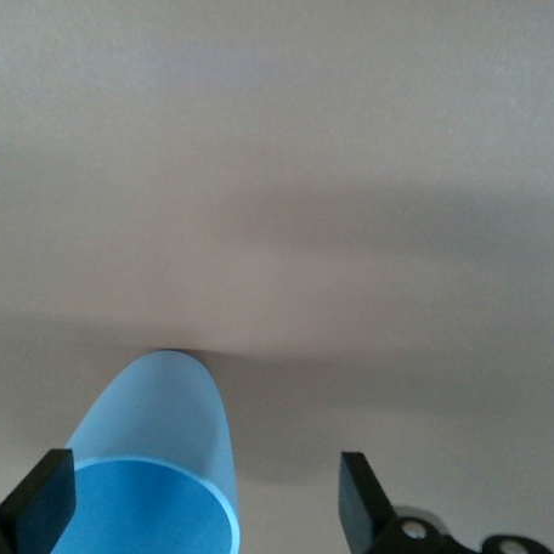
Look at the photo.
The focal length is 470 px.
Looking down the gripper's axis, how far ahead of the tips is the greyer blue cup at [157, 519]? About 4.9 cm, forward only.
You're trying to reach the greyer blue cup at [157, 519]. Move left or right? Left for the greyer blue cup at [157, 519].
